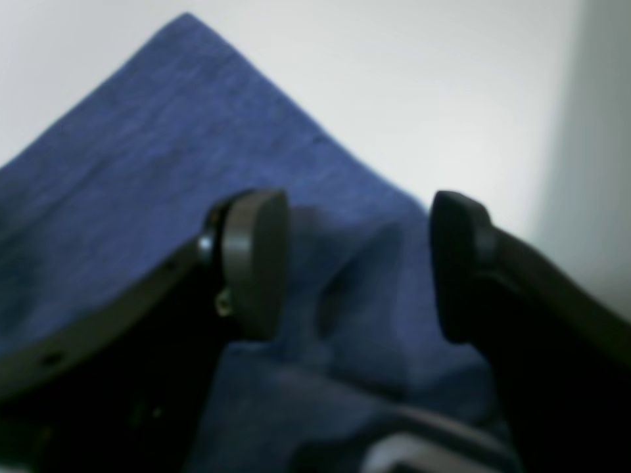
<question>Roughly how far is the point at column 562, row 30 from the point at column 374, row 266 in the actual scene? Answer in a sentence.</question>
<answer>As the crow flies, the point at column 562, row 30 to the point at column 374, row 266 is 137 millimetres.</answer>
<question>Work out how far the point at column 386, row 188 is from the point at column 317, row 25. Answer in a sentence.</question>
<answer>The vector from the point at column 386, row 188 to the point at column 317, row 25 has a length of 70 millimetres.</answer>
<question>Estimate how far the point at column 17, row 161 lies from the point at column 160, row 249 in the physical scene. Answer in a sentence.</question>
<answer>Measured in 3D, the distance from the point at column 160, row 249 to the point at column 17, row 161 is 55 millimetres.</answer>
<question>distance from camera to the point at column 386, row 188? Answer in a sentence.</question>
<answer>Relative to the camera, the point at column 386, row 188 sits at a depth of 136 millimetres.</answer>
<question>How far away from the viewer does the point at column 401, row 35 sit? Answer in a sentence.</question>
<answer>In camera coordinates, the point at column 401, row 35 has a depth of 144 millimetres.</answer>
<question>300 millimetres — is the point at column 317, row 25 closer than that to the camera?</question>
<answer>Yes</answer>
<question>What's the camera's distance to the point at column 562, row 30? Answer in a sentence.</question>
<answer>In this image, the depth of the point at column 562, row 30 is roughly 148 millimetres.</answer>
<question>Depth reading at the point at column 17, row 161? Answer in a sentence.</question>
<answer>Relative to the camera, the point at column 17, row 161 sits at a depth of 129 millimetres.</answer>
